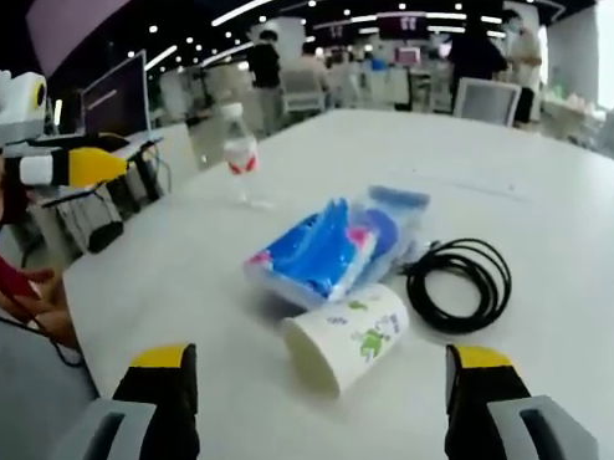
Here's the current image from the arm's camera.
Q: Tell me: the white paper cup at (348,335) or the blue plastic packet at (332,244), which is nearer the camera?
A: the white paper cup
Q: Tell me: the spot at (394,169) or the spot at (348,257), which is nearer the camera?
A: the spot at (348,257)
Q: Tell me: the spot at (229,121) or the spot at (276,403), which is nearer the camera?
A: the spot at (276,403)
Q: Tell me: the spot at (481,95) or the spot at (183,216), which is nearer the camera?
A: the spot at (183,216)
